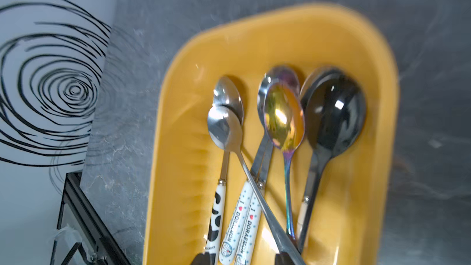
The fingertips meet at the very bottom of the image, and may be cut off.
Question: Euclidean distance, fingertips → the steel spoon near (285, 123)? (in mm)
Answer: 95mm

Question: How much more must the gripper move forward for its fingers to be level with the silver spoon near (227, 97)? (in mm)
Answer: 126mm

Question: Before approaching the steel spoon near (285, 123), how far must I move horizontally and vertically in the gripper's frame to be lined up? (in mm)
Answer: 32mm to the right; 39mm up

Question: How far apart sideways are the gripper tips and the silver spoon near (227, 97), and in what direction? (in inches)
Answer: 0.6in to the left

